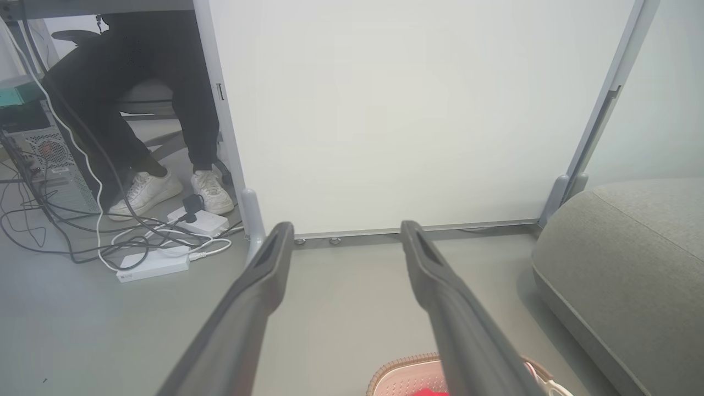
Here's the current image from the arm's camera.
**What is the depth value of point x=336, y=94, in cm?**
62.6 cm

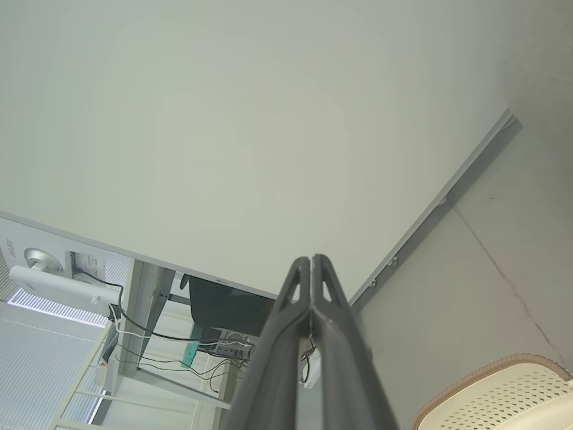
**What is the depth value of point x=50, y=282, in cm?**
115.3 cm

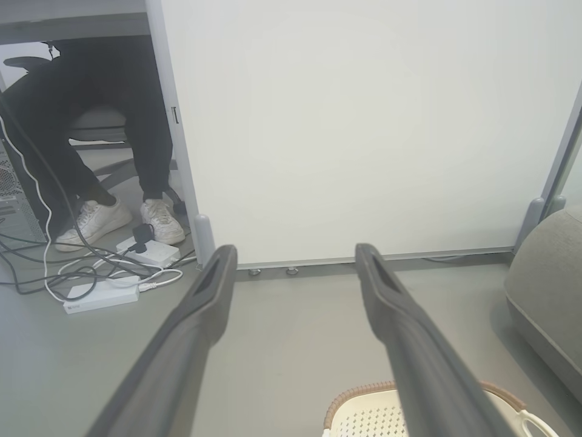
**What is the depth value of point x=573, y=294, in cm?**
48.3 cm

